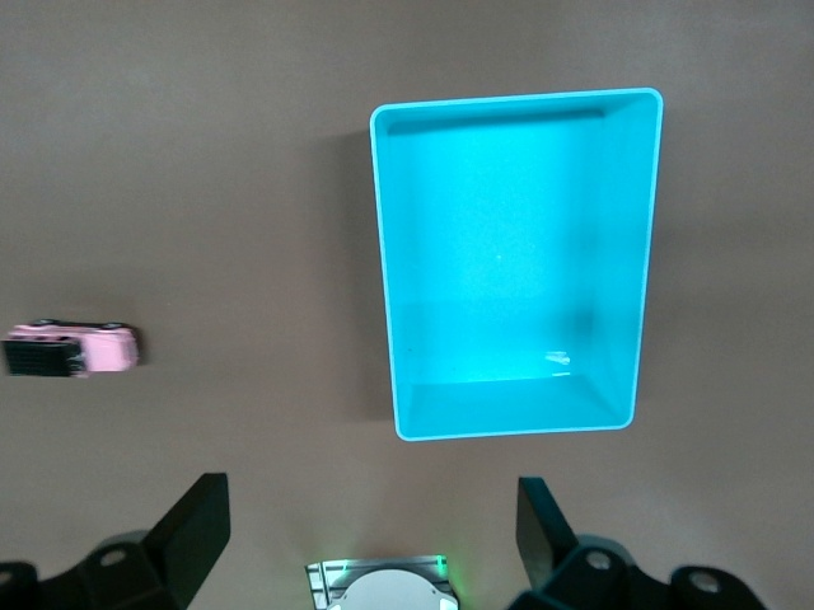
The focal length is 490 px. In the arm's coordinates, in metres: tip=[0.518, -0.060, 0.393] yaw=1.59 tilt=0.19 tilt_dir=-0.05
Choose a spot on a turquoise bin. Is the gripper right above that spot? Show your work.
Turquoise bin: pixel (515, 200)
Spot straight below the gripper: (400, 255)
Offset right in the image ≈ 0.123 m
Offset up in the image ≈ 0.056 m
Image right, in the arm's axes = (cos(yaw), sin(yaw)) = (cos(1.59), sin(1.59)) = (-0.019, 1.000)
Image up, in the arm's axes = (-sin(yaw), cos(yaw)) = (-1.000, -0.019)
Move = offset right * image right + offset up * image up = 0.123 * (-0.019, 1.000) + 0.056 * (-1.000, -0.019) = (-0.058, 0.122) m
Goal = tip + move = (0.518, -0.060) + (-0.058, 0.122) = (0.460, 0.062) m
Distance to move = sqrt((-0.058)^2 + 0.122^2) = 0.135 m
Lined up (within 0.02 m)? 0.135 >= 0.02, so no
